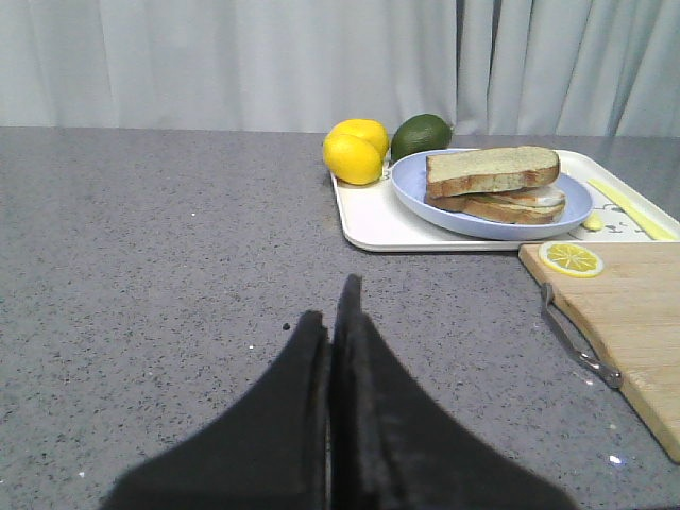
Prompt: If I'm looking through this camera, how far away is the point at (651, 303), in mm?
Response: Looks like 451 mm.

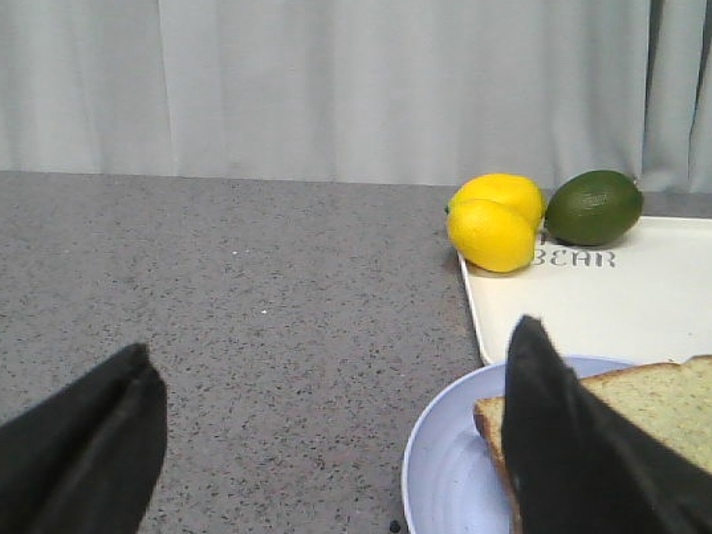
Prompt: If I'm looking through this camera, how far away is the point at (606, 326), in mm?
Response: Looks like 491 mm.

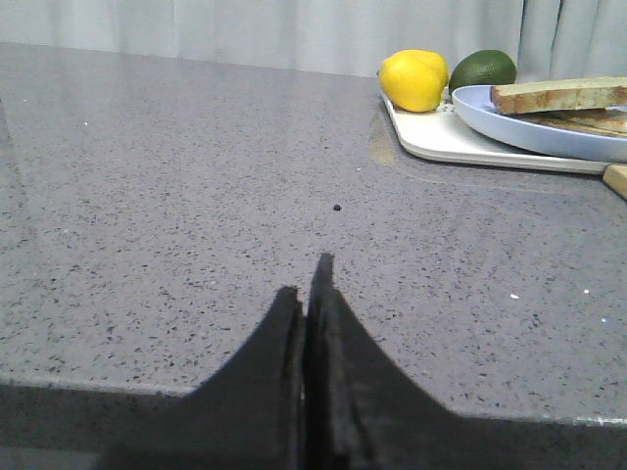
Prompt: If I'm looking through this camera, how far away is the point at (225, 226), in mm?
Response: Looks like 297 mm.

